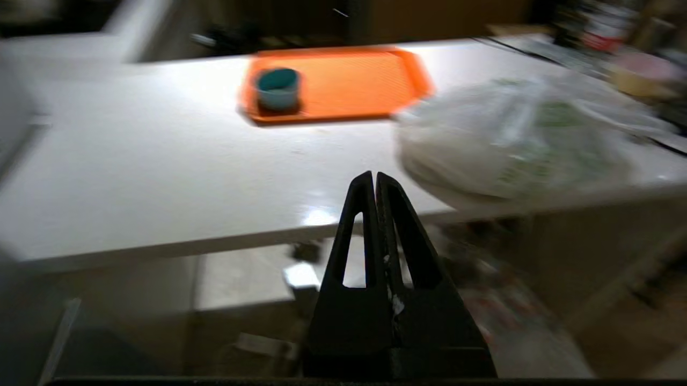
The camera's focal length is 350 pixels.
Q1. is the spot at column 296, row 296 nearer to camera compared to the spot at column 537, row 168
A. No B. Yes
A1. A

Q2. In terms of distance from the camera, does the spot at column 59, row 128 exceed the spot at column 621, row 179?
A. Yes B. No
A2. A

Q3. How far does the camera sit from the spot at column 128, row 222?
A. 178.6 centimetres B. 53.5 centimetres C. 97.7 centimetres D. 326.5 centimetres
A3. B

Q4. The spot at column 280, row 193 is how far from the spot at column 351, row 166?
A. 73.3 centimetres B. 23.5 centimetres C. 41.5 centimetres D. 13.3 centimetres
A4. D

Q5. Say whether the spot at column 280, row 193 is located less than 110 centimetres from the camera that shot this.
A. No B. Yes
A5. B

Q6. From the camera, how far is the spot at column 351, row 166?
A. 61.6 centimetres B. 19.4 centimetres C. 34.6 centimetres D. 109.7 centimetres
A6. A

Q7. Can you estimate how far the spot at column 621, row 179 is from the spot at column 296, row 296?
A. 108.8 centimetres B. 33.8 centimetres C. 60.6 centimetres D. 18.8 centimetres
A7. A

